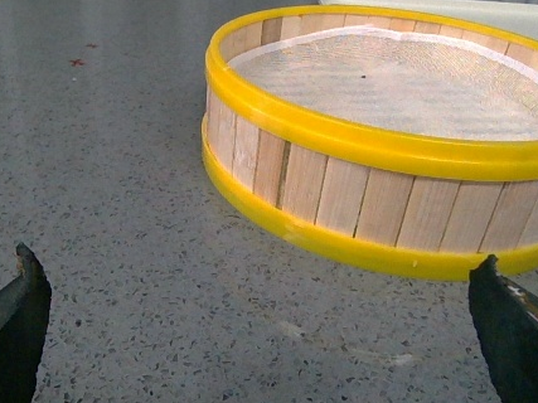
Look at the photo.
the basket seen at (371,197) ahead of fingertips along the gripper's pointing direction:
9.8 centimetres.
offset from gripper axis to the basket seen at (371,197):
5.8 centimetres right; 4.1 centimetres down.
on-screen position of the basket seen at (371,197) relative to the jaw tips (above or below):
Above.
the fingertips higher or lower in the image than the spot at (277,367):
Higher.
